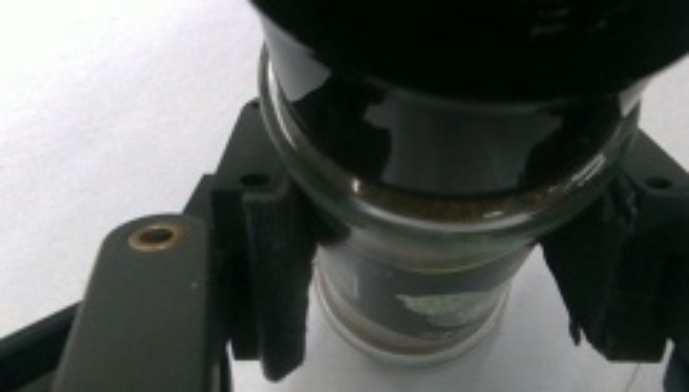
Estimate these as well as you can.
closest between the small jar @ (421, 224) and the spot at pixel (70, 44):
The small jar @ (421, 224)
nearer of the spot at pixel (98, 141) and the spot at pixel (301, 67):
The spot at pixel (301, 67)
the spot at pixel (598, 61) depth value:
1.4 inches
